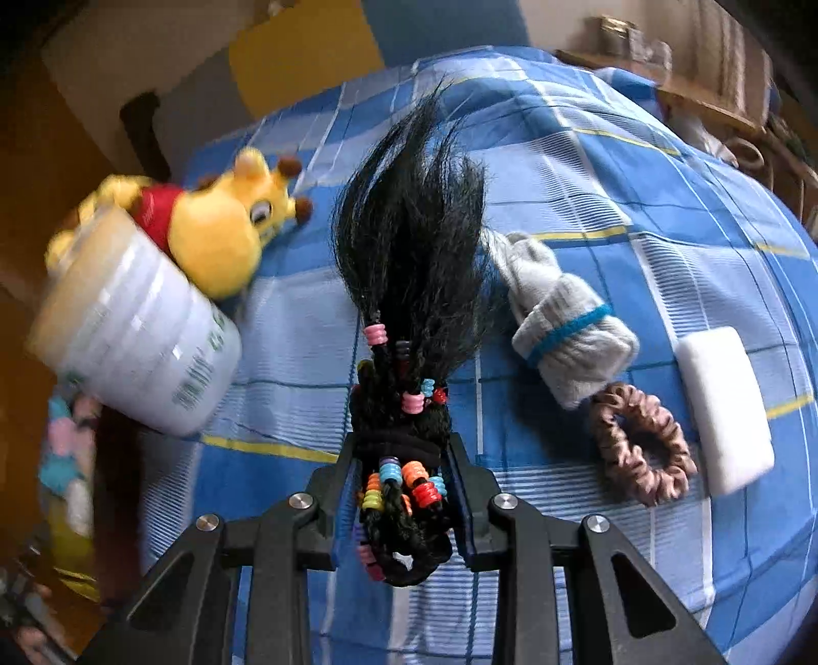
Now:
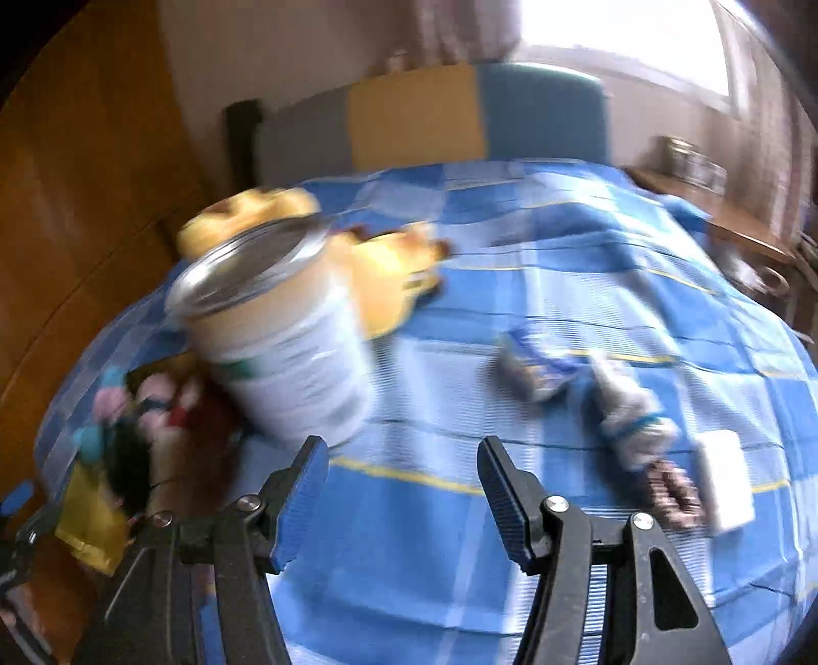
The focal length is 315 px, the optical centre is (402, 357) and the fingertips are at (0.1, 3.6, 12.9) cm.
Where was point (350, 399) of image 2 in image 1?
[196, 372]
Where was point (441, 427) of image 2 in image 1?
[301, 380]
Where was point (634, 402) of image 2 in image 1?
[554, 299]
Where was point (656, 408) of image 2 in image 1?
[595, 304]
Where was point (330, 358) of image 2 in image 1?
[140, 341]
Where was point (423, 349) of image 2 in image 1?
[283, 288]
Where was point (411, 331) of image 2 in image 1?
[277, 269]
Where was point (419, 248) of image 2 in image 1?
[253, 178]
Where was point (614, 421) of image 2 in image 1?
[527, 331]
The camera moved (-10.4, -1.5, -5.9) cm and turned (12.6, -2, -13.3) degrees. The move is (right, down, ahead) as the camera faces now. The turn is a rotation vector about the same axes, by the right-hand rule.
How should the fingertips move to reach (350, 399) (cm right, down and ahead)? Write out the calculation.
Match in image 1: (196, 372)
Lens distortion: too large to triangulate
Estimated depth: about 24.9 cm
Right of the camera = (x - centre x) * depth / focal length = (350 - 402) * 24.9 / 315 = -4.1 cm
Down from the camera = (y - centre y) * depth / focal length = (399 - 357) * 24.9 / 315 = 3.3 cm
From the fingertips = (right, down, depth) - fingertips = (-4.1, 3.3, 24.9) - (0.1, 3.6, 12.9) = (-4.2, -0.3, 12.0) cm
Between the fingers? no
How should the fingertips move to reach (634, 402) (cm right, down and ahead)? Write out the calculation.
Match in image 1: (554, 299)
Lens distortion: too large to triangulate
Estimated depth: about 19.5 cm
Right of the camera: about 18.2 cm
Down from the camera: about 3.5 cm
From the fingertips = (right, down, depth) - fingertips = (18.2, 3.5, 19.5) - (0.1, 3.6, 12.9) = (18.1, -0.1, 6.6) cm
Between the fingers? no
